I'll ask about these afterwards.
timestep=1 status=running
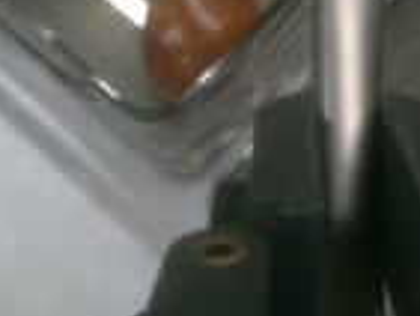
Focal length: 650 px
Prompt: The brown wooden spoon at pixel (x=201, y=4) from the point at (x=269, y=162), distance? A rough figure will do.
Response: 156 millimeters

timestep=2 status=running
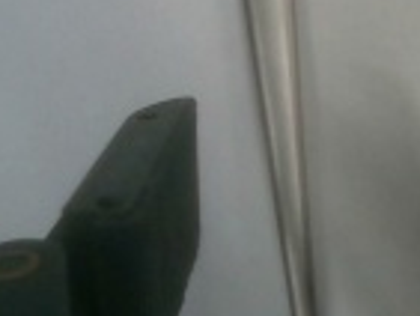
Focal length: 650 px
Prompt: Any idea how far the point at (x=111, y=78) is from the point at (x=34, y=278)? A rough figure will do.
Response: 80 millimeters

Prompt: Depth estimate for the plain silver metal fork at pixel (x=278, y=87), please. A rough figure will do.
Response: 134 millimeters

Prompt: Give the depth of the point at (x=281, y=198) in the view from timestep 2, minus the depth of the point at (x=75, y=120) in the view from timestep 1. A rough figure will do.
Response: -110 millimeters

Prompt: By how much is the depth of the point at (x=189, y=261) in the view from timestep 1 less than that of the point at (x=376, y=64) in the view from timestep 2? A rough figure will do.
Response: 62 millimeters

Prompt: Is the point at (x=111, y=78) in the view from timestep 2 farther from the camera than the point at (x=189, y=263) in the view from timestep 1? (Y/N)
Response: Y

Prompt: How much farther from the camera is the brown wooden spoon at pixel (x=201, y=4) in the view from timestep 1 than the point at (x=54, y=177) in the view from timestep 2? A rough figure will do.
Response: 83 millimeters

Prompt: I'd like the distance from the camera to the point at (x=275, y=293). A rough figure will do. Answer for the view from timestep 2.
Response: 135 millimeters

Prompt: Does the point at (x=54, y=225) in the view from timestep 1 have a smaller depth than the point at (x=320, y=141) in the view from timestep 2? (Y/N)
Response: N

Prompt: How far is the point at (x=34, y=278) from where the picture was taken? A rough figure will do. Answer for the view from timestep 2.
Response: 67 millimeters

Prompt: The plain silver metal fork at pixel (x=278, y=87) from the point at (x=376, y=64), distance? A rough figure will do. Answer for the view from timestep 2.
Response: 21 millimeters

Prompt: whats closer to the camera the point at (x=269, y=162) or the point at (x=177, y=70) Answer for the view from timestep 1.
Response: The point at (x=269, y=162)

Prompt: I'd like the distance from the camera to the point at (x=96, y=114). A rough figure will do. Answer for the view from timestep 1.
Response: 244 millimeters

